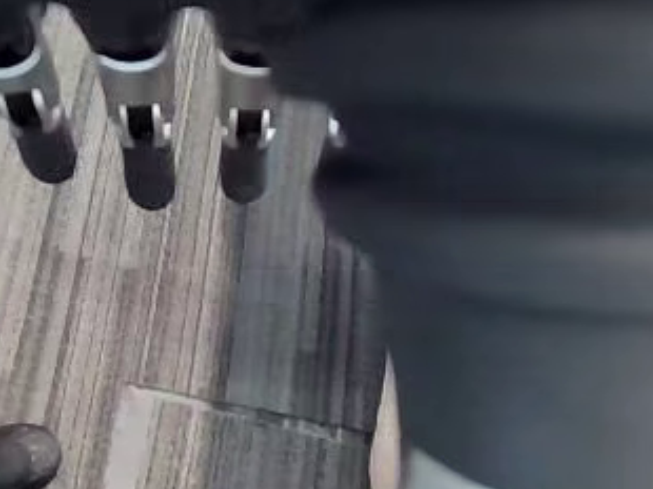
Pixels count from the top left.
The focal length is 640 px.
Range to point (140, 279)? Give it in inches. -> Depth: 23.2 in.
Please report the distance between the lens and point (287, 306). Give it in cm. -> Somewhere near 65.2 cm.
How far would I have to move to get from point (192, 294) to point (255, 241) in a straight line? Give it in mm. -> 93 mm
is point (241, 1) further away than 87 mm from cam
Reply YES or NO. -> NO
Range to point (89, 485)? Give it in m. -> It's 0.507 m away.
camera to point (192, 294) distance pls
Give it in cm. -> Maybe 60.9 cm.
